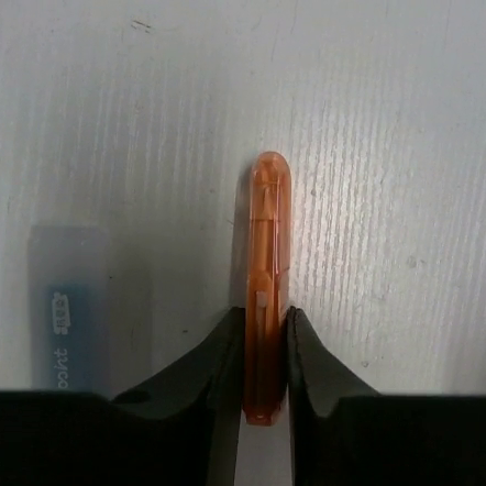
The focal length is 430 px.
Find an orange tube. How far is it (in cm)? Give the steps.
Pixel: (269, 206)
Endpoints: (263, 425), (272, 152)
Span in the image = √((272 − 263)² + (425 − 152)²) = 273 px
Physical span ≈ 8.6 cm
Distance from the camera = focal length × physical span ÷ span in the image = 430 × 8.6 ÷ 273 = 13.5 cm
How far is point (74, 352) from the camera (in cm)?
13.3
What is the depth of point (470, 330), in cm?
16.1
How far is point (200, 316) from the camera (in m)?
0.149
